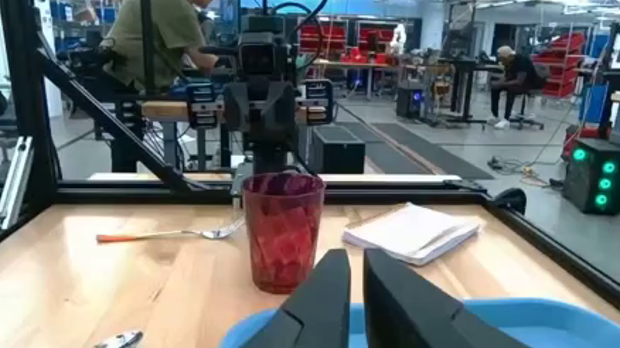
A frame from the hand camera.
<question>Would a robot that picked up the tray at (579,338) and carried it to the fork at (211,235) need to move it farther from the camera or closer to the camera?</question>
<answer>Farther</answer>
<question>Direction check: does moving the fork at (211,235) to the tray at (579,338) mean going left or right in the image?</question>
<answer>Right</answer>
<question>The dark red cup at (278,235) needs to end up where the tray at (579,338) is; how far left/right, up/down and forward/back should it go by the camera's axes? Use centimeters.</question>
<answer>Right: 27.7 cm, then down: 8.7 cm, then back: 6.9 cm</answer>
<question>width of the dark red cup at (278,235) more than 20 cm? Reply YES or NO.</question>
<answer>NO</answer>
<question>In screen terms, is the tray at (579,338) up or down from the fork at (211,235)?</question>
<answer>Down</answer>
